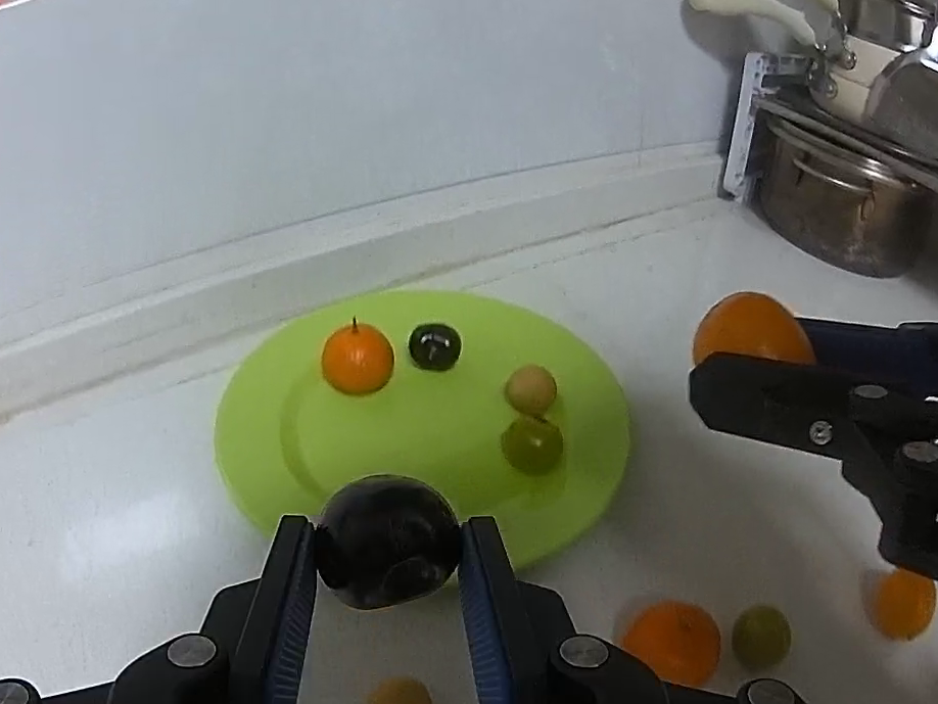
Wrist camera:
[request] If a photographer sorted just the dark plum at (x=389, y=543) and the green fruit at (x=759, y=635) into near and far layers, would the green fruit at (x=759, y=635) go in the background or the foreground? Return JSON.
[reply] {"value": "the background"}
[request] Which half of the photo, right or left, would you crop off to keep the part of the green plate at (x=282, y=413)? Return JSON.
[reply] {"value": "right"}
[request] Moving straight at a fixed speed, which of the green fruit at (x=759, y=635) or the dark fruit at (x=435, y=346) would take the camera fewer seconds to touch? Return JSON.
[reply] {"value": "the green fruit"}
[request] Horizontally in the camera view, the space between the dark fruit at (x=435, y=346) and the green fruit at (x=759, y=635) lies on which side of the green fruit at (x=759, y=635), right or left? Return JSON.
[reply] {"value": "left"}
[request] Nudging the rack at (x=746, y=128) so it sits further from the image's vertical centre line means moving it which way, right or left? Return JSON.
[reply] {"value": "right"}
